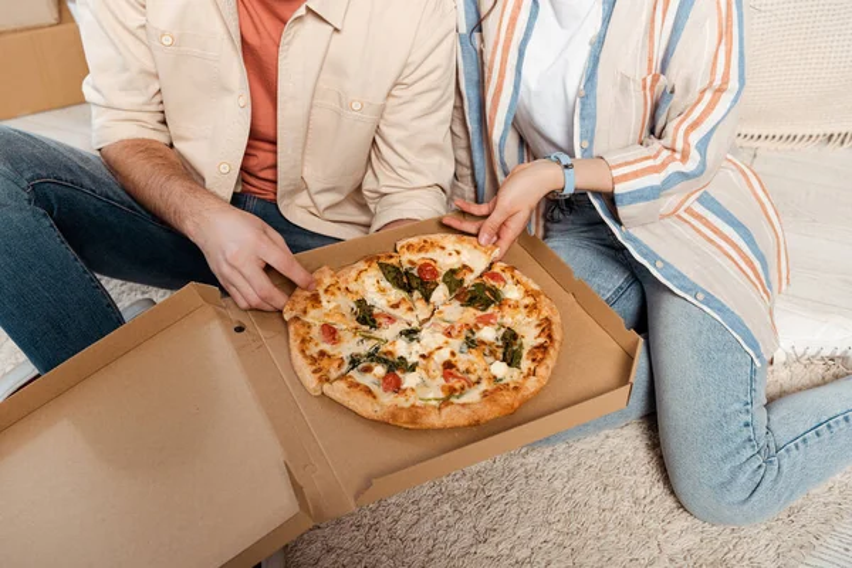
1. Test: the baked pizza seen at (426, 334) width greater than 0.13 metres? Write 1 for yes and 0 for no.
1
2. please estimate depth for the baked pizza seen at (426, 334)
1.25 metres
